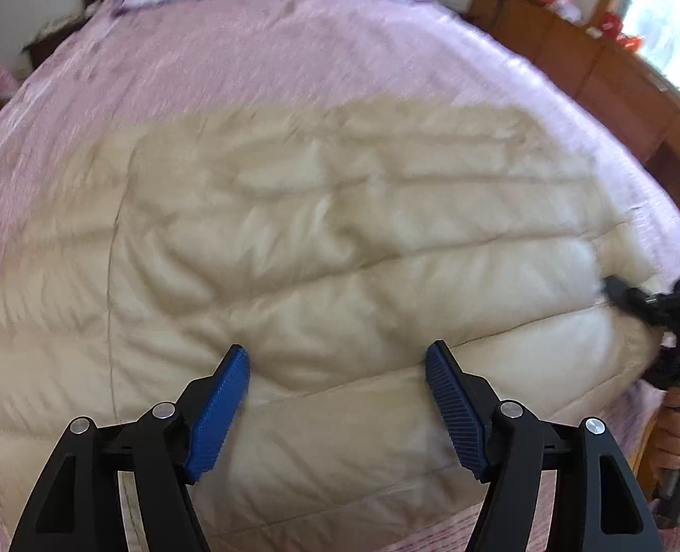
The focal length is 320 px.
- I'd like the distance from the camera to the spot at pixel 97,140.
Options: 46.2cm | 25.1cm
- 25.1cm
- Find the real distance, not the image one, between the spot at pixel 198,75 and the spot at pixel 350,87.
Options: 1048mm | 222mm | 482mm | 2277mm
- 222mm
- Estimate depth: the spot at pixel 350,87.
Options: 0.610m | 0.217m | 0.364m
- 0.364m
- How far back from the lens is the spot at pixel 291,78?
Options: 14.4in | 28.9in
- 14.4in
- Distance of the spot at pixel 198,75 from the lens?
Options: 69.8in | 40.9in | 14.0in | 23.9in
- 14.0in
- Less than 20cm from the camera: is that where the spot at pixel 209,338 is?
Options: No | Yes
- Yes
